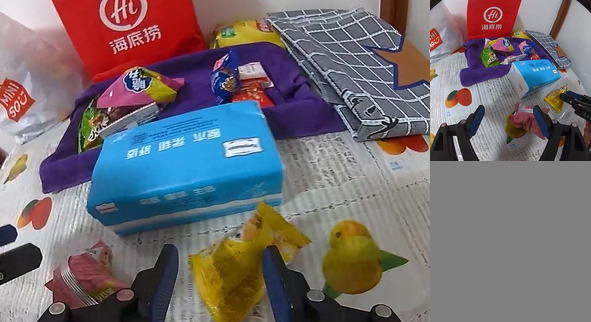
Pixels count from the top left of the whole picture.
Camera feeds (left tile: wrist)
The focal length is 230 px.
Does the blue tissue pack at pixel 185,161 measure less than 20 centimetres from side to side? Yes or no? yes
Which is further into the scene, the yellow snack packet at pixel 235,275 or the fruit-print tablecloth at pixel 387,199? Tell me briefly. It would be the fruit-print tablecloth.
